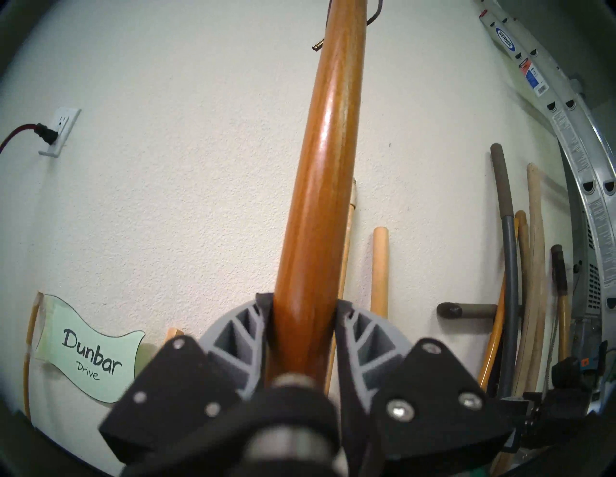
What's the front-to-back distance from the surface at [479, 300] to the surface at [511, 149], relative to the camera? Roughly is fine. 5 inches.
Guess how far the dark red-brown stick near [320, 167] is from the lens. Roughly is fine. 4 inches.
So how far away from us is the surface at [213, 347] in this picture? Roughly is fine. 3 inches.
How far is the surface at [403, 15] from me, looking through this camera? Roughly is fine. 25 inches.
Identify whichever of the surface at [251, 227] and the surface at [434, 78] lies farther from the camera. The surface at [434, 78].
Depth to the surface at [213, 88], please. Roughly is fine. 18 inches.
